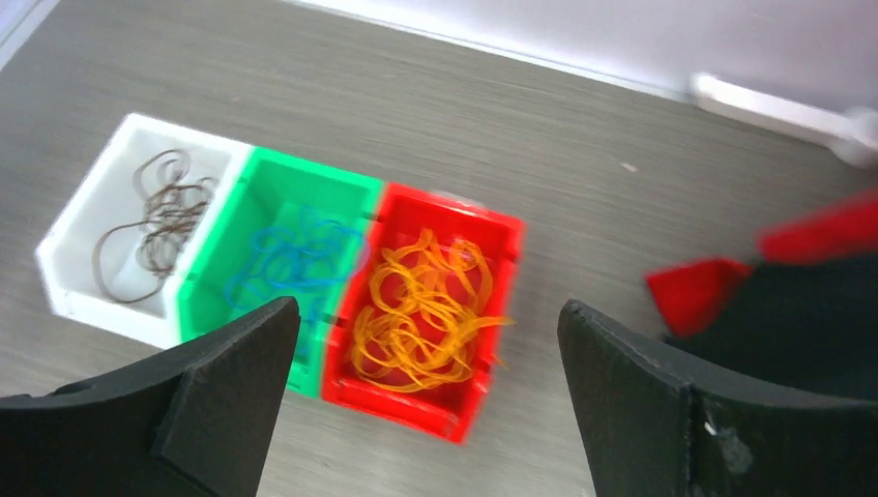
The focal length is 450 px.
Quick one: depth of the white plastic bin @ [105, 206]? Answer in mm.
383

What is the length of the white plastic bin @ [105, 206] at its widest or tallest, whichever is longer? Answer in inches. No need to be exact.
7

